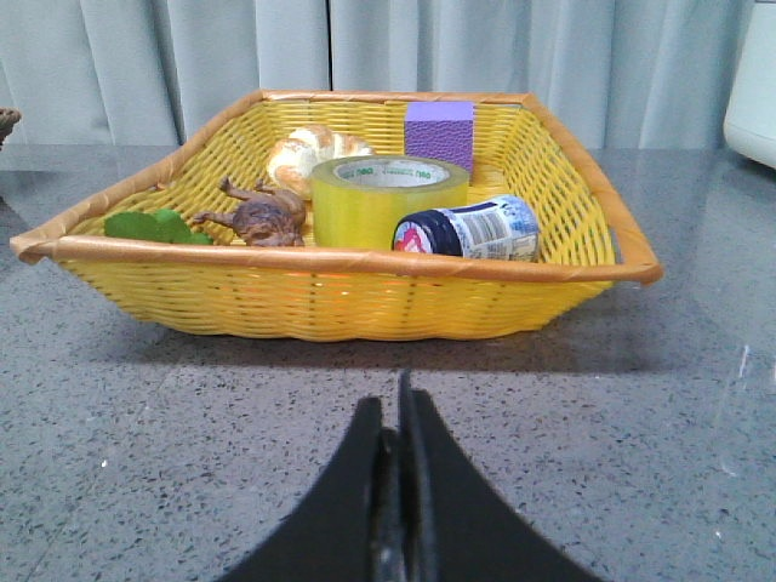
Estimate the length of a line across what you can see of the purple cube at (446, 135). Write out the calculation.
True size ≈ 5.8 cm
Edge pixels: (406, 134), (473, 137)
Size in pixels = sqrt((473 - 406)^2 + (137 - 134)^2) = 67 px
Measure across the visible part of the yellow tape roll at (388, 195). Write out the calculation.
True size ≈ 10.2 cm
Edge pixels: (312, 203), (464, 203)
Size in pixels = 464 - 312 = 152 px
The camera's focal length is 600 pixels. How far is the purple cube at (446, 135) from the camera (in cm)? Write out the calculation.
Depth = focal length * true size / size in pixels = 600 * 5.8 / 67 = 51.9 cm
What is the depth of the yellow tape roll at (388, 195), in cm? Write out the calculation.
Depth = focal length * true size / size in pixels = 600 * 10.2 / 152 = 40.3 cm
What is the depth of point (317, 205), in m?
0.40
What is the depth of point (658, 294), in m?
0.37
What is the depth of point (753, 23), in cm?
60.3
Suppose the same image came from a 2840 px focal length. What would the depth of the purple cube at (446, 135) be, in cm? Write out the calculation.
Depth = focal length * true size / size in pixels = 2840 * 5.8 / 67 = 245.9 cm
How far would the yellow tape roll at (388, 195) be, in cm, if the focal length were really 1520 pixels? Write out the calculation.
Depth = focal length * true size / size in pixels = 1520 * 10.2 / 152 = 102.0 cm
